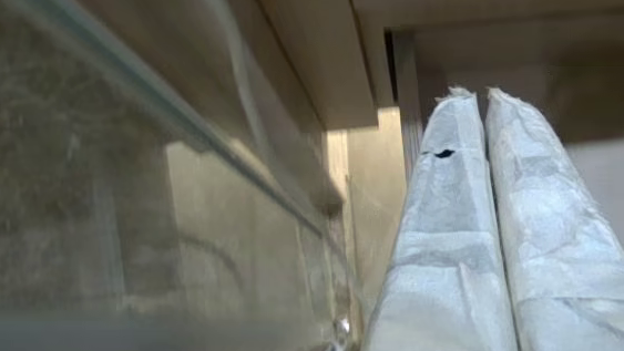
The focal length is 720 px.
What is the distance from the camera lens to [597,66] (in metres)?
0.68

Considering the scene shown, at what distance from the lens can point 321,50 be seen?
0.55 metres

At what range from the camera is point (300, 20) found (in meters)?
0.49

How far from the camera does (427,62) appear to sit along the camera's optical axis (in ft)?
2.12

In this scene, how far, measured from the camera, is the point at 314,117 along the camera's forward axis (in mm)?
662

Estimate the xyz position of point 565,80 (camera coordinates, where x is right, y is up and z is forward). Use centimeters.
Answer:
(25.1, 9.4, 68.2)

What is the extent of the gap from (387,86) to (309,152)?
0.09m

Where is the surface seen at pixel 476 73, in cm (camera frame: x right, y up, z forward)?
(16.1, 10.0, 68.9)

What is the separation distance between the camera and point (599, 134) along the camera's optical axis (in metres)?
0.67

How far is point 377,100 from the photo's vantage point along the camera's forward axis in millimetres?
668

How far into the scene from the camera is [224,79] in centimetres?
43.6

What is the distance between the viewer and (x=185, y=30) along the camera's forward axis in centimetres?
38.3

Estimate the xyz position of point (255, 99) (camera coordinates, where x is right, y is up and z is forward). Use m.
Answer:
(-0.035, 0.050, 0.480)

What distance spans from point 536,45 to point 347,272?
399mm
